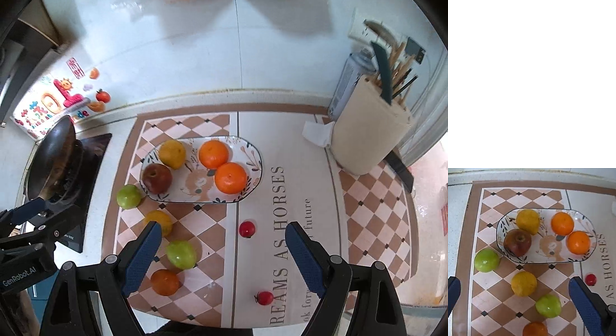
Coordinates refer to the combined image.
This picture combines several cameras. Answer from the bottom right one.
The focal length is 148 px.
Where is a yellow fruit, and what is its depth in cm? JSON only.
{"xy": [527, 221], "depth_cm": 35.4}
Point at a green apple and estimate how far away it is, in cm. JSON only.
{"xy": [487, 260], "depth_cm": 32.9}
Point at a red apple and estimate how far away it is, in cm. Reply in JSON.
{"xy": [517, 242], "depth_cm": 32.7}
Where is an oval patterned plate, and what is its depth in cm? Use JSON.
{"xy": [557, 252], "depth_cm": 37.5}
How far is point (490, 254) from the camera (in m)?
0.335
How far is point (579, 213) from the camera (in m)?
0.404
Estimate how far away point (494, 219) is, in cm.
42.7
